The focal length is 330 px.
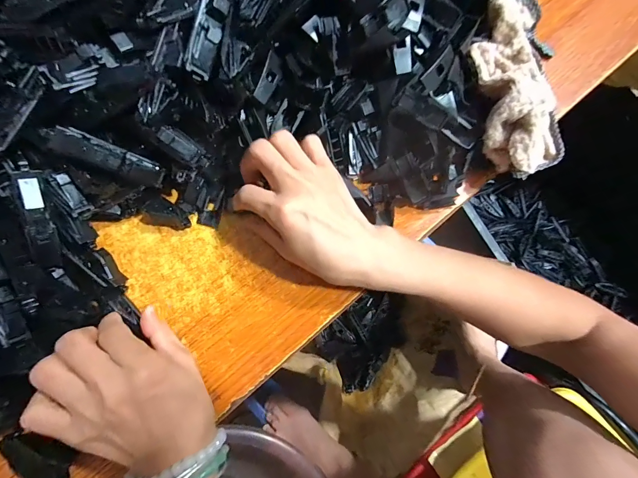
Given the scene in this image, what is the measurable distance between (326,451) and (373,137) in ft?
1.471

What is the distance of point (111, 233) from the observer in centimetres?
27.9

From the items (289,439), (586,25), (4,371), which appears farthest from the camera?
(289,439)

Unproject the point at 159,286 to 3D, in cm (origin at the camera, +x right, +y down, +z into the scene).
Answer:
(-13.6, 4.0, 27.5)

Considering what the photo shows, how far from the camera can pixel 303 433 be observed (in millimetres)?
505

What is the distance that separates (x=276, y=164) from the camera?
0.744 ft

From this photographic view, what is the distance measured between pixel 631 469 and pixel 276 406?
0.432 metres

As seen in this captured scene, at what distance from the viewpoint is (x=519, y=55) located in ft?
0.985

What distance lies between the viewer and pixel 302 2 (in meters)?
0.240

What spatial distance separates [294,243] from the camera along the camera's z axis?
0.225 meters

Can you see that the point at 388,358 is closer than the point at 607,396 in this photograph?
No

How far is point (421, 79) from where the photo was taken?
268 millimetres

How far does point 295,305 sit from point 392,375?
439 millimetres

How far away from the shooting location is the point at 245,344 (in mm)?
270

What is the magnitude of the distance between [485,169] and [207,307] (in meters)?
0.269

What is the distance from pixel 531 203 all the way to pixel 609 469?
0.752 m

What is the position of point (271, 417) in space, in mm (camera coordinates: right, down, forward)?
(-75, 280, 522)

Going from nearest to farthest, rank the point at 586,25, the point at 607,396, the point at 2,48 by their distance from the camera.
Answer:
1. the point at 2,48
2. the point at 607,396
3. the point at 586,25

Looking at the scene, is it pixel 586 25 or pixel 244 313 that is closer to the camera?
pixel 244 313

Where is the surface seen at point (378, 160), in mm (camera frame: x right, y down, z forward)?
(50, -67, 279)

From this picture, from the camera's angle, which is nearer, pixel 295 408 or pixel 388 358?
pixel 295 408

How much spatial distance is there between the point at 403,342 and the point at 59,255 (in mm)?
619

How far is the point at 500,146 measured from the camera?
0.900 ft
